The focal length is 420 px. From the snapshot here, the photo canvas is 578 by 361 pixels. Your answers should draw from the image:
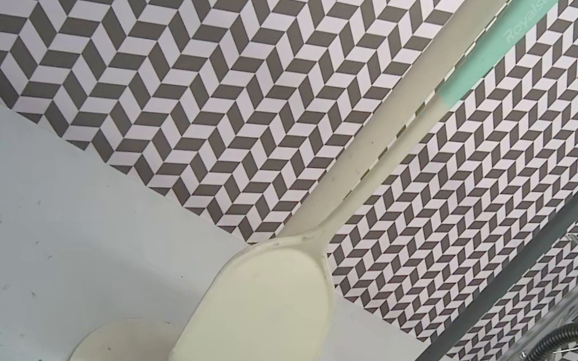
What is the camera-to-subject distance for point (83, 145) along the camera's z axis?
1.802ft

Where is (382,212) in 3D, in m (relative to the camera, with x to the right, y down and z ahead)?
(0.152, 0.049, 0.649)

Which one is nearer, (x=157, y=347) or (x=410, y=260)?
(x=157, y=347)

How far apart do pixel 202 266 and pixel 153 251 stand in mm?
62

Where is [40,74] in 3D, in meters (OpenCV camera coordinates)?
(-0.257, -0.102, 0.513)

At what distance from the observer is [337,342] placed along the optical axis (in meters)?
0.577

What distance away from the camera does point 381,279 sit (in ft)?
2.323

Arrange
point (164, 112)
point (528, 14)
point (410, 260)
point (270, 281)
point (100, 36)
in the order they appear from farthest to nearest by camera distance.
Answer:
point (410, 260), point (164, 112), point (100, 36), point (270, 281), point (528, 14)

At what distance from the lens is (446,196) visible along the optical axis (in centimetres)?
65.6

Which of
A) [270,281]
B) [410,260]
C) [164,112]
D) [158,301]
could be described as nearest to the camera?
[270,281]

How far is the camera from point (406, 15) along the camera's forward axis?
526 millimetres

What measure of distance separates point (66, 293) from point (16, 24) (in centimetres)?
27.6

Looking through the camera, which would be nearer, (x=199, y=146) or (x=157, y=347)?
(x=157, y=347)

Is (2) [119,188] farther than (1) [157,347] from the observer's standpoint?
Yes

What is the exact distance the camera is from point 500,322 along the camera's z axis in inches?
32.06

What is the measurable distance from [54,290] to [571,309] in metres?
0.903

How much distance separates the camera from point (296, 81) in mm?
545

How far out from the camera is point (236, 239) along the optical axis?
62.1cm

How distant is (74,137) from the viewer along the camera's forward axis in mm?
543

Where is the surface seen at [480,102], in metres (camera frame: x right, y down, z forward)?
(0.284, -0.107, 0.592)

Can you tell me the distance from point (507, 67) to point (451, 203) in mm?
215

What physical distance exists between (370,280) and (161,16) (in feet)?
1.549

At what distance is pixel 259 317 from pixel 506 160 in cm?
54.2
